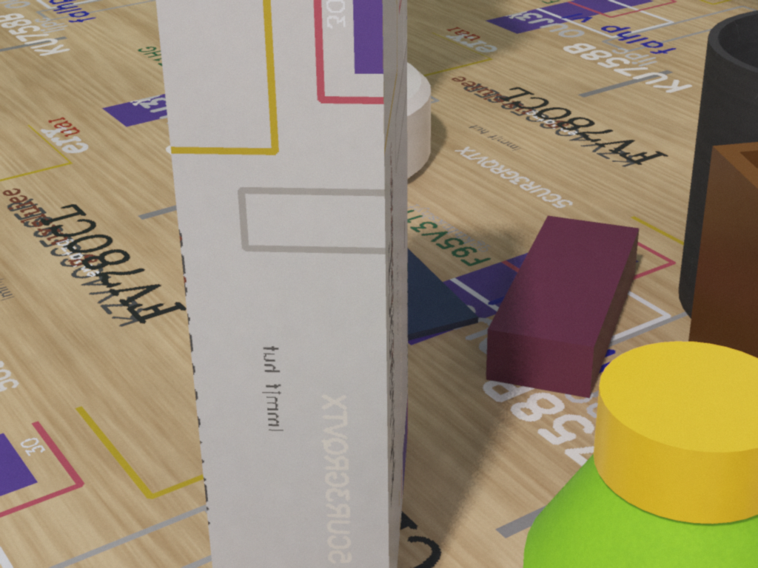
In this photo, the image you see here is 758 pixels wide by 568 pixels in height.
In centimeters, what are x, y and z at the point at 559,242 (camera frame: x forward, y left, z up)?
(44.2, -6.2, 1.4)

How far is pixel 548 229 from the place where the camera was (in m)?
0.45

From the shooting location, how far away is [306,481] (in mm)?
275

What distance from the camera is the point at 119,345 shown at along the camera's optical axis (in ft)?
1.38

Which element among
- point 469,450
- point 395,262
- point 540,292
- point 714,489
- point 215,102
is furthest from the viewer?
point 540,292

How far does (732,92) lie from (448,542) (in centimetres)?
16.1

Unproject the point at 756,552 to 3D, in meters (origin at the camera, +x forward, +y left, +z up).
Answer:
(0.192, -0.057, -0.040)

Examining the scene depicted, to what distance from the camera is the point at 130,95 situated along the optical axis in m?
0.62

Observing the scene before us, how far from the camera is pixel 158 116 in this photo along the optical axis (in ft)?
1.96

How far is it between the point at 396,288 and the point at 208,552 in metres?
0.09

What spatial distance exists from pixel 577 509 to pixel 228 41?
10.1 cm

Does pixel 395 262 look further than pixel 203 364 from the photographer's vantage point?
Yes

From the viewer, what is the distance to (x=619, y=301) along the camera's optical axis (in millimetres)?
426

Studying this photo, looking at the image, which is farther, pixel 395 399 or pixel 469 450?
pixel 469 450

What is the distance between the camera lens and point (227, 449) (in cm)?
27.3

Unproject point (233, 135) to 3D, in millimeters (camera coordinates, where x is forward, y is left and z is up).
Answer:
(237, 27, 27)

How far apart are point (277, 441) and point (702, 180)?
0.653 ft

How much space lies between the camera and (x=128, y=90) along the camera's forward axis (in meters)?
0.63

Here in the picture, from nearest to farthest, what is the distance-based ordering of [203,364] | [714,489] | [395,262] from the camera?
[714,489], [203,364], [395,262]

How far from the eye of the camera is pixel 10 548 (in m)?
0.34

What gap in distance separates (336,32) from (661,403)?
86 millimetres

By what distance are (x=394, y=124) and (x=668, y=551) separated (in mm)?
113
